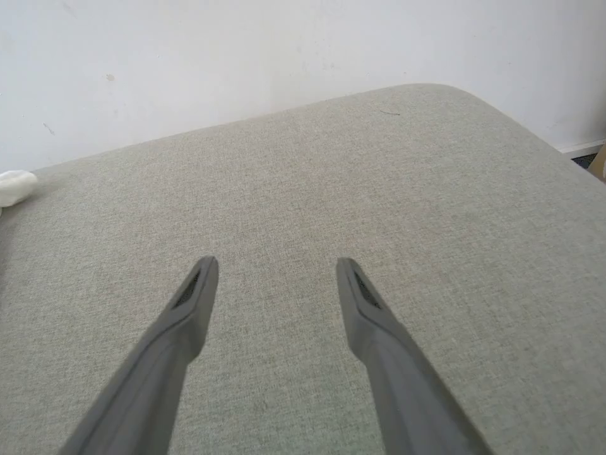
Input: From the camera, how far is the pale wall at (128, 63) in centimetres?
Output: About 39.7 cm
Input: what depth is the point at (541, 246) at
Measure in centimetres.
Output: About 20.4 cm
Input: Tell me the distance between the pale wall at (128, 63) and the point at (274, 289). Measure in centimetres.
Output: About 39.9 cm
Input: If I'm looking through this camera, how far away is the point at (274, 289) in centimetres?
Output: About 18.7 cm
Input: For the point at (458, 29) and the point at (463, 126), which is farther from the camera?
Output: The point at (458, 29)
Input: Going by depth from the camera, is the point at (579, 334) the nearer one relative to the point at (171, 139)?
Output: Yep
